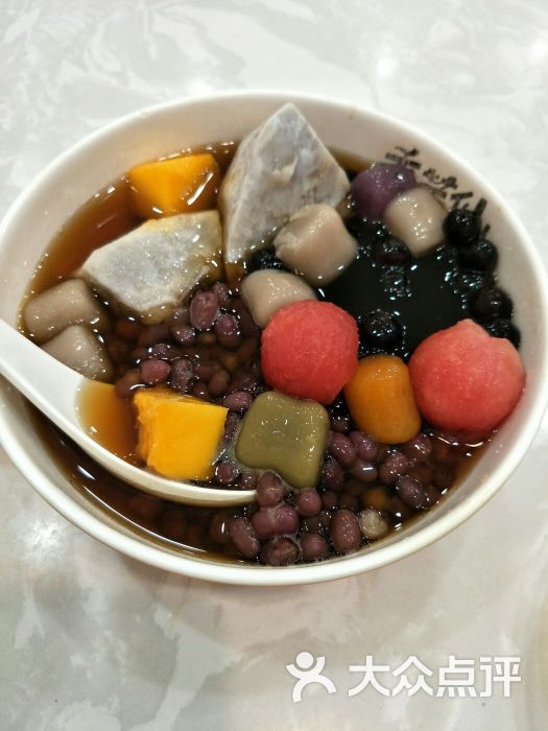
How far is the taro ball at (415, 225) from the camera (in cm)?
15.6
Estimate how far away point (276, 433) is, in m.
0.13
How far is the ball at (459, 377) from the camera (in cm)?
12.7
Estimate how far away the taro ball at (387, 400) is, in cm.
13.9
